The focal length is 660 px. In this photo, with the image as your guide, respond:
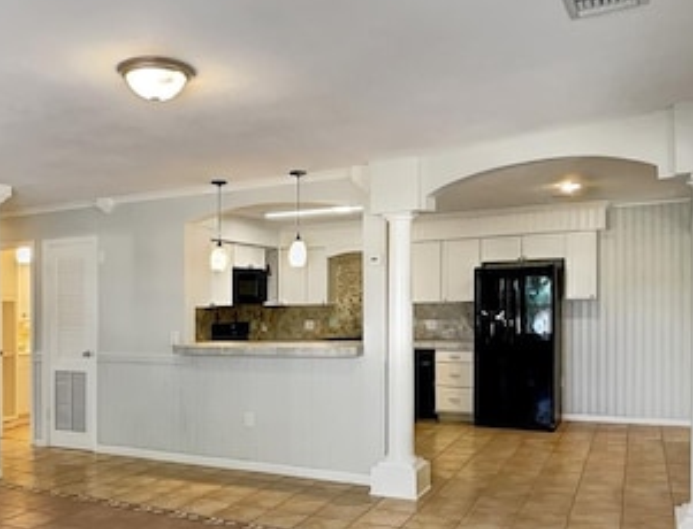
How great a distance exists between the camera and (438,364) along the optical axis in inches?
314

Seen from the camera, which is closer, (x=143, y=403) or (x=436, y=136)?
(x=436, y=136)

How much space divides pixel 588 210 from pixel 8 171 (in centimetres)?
580

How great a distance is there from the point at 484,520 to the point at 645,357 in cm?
413

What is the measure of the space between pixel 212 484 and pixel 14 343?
14.5 ft

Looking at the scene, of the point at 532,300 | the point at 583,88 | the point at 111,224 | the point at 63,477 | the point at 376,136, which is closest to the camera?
the point at 583,88

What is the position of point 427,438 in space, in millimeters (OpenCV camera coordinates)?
(800, 1825, 6880)

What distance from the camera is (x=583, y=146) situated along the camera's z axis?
4.02 metres

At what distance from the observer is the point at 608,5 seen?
7.99 ft

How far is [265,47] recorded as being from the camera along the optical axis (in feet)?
8.59

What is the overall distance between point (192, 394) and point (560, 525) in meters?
3.13

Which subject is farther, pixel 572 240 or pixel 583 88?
pixel 572 240

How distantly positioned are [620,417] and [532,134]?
4.69m

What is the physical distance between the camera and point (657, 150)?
3.85 m

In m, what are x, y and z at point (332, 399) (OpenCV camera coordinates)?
(-0.13, 1.08, 5.20)

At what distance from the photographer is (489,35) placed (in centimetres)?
265

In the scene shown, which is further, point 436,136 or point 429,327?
point 429,327

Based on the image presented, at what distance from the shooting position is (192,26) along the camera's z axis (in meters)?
2.39

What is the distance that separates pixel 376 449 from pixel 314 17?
3.48 meters

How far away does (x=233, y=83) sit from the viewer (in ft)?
9.90

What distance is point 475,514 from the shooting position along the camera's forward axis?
4.33 m

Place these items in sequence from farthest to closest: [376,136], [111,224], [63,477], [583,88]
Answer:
[111,224] > [63,477] > [376,136] > [583,88]

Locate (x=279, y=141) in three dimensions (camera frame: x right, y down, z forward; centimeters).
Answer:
(-43, -75, 411)
